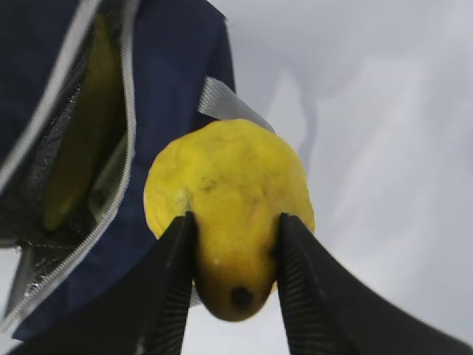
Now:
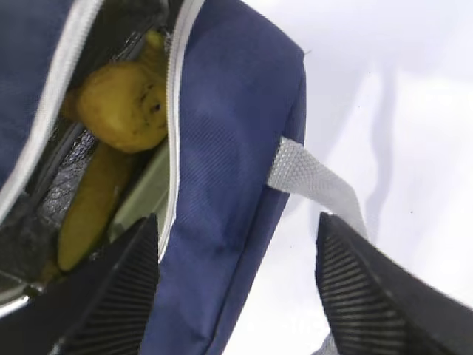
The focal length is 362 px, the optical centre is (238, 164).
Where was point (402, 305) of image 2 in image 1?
on the gripper
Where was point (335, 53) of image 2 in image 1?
[266, 41]
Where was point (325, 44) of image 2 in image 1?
[258, 33]
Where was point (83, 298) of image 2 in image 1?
on the gripper
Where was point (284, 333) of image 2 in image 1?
hidden
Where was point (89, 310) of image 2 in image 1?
on the gripper
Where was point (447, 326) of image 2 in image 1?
on the gripper
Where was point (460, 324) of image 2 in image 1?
on the gripper
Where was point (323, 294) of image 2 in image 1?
on the gripper
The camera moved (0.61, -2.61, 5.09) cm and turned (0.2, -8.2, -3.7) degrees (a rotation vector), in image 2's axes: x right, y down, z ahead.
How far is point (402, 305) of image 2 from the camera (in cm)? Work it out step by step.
In image 1: it moves with the camera, so can't triangulate
Depth ≈ 7.1 cm
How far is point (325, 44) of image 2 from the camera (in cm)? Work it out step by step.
In image 1: (258, 33)
Lens distortion: small
With the camera's turn undone = (258, 33) rotated by (-0.2, 8.2, 3.7) degrees = (319, 35)
Shift in y = 35 − 44 = -9 px, too small to triangulate
Depth ≈ 35.4 cm
